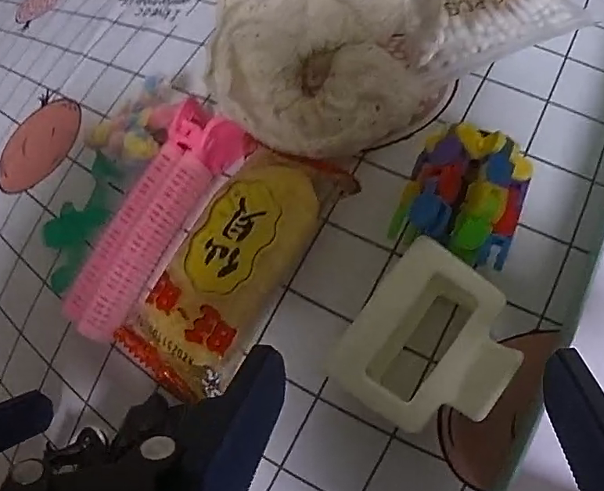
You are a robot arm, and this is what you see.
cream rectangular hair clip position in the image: (425, 347)
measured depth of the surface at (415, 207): 5.1 inches
